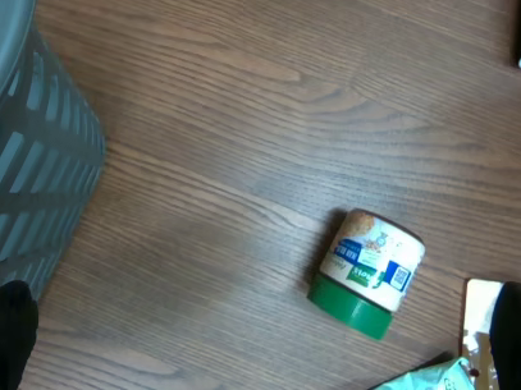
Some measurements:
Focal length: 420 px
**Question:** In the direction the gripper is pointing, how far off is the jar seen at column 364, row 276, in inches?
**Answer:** 6.6

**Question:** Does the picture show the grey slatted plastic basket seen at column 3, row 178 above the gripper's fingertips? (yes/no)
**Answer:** Yes.

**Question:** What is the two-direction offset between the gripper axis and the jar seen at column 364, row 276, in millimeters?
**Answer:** 88 right / 140 down

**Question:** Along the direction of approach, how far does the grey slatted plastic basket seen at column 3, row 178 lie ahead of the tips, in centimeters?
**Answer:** 7.6

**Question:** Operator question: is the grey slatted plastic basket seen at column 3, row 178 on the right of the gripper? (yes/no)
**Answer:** No.

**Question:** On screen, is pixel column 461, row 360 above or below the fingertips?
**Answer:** Below.

